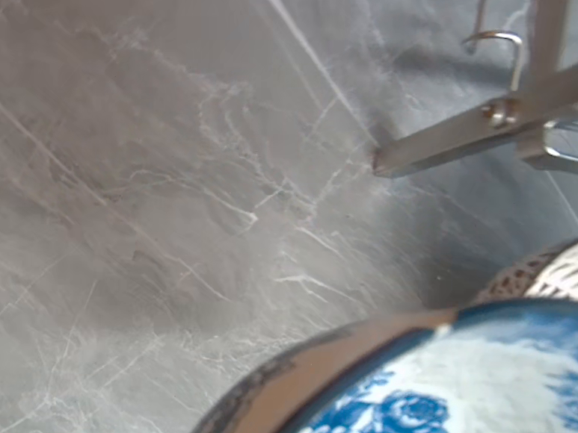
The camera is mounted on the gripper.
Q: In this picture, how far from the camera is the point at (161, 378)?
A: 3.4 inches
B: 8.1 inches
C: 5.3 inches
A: B: 8.1 inches
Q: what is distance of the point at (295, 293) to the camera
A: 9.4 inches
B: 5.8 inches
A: A: 9.4 inches
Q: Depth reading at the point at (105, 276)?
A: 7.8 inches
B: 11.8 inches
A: A: 7.8 inches
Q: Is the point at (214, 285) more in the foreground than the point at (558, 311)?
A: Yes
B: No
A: B: No
